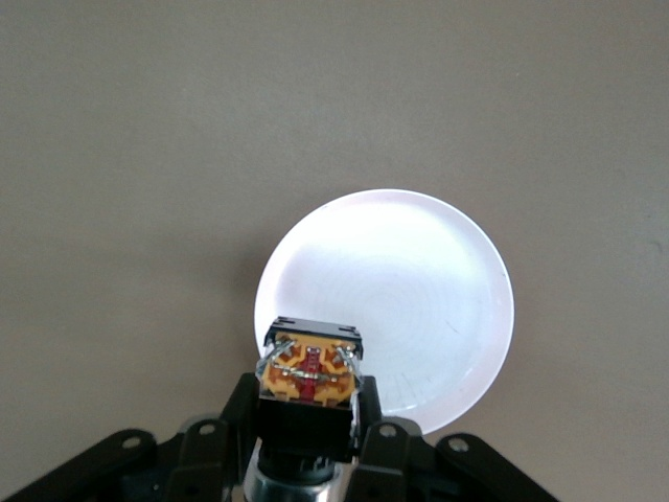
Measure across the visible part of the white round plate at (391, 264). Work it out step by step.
Actual size ≈ 18.2 cm
Edge pixels: (281, 242), (505, 353)
Size in pixels = sqrt((505 - 281)^2 + (353 - 242)^2) = 250 px
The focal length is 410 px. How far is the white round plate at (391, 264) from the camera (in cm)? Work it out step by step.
Distance from the camera = focal length * actual size / size in pixels = 410 * 18.2 / 250 = 29.8 cm
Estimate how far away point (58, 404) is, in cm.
30.7
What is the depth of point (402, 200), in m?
0.283
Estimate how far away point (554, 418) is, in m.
0.320
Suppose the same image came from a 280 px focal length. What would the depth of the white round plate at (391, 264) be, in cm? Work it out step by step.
Distance from the camera = focal length * actual size / size in pixels = 280 * 18.2 / 250 = 20.4 cm
